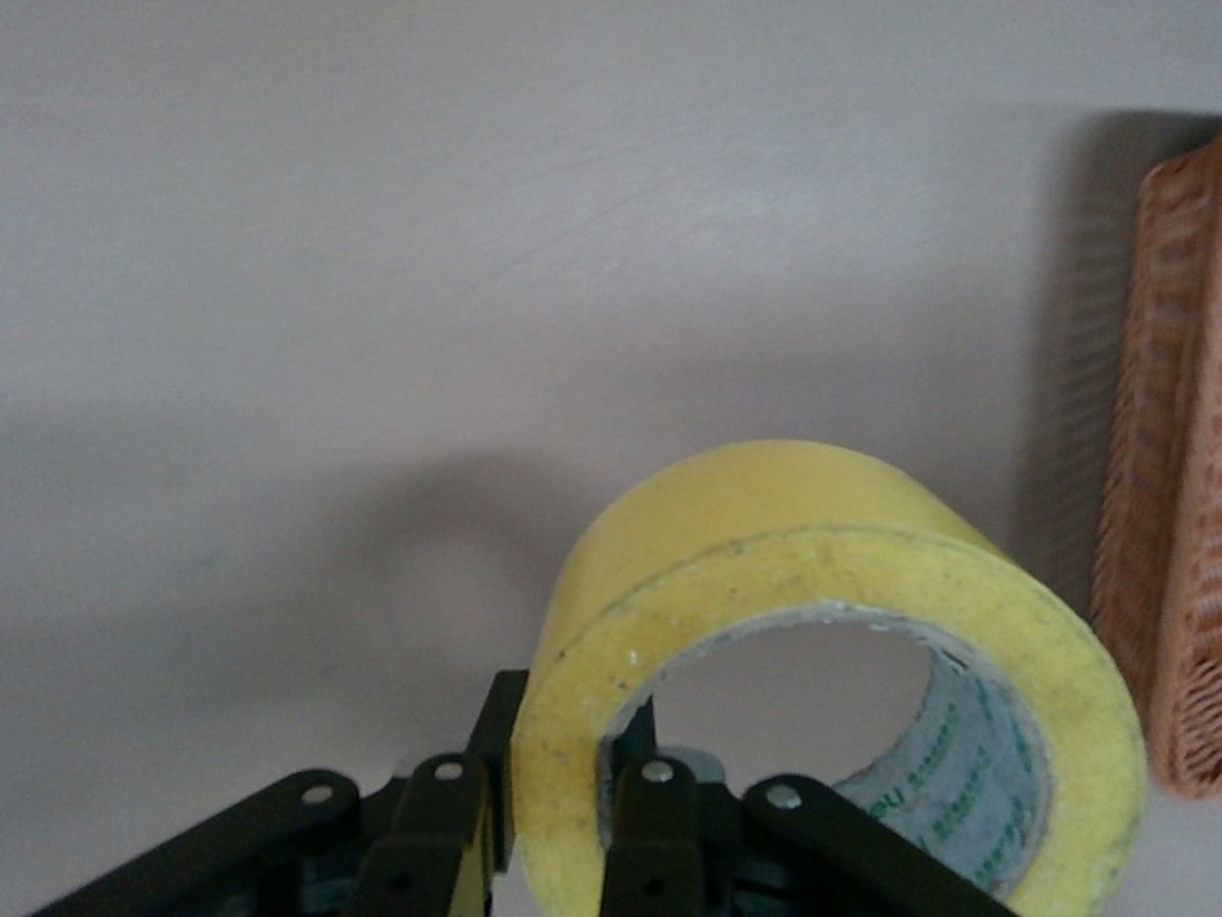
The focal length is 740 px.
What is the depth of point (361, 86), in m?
0.250
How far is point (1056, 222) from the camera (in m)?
0.349
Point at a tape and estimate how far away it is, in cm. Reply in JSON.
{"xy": [764, 505], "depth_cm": 12.5}
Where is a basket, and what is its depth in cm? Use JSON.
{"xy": [1175, 480], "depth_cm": 33.2}
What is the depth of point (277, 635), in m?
0.274
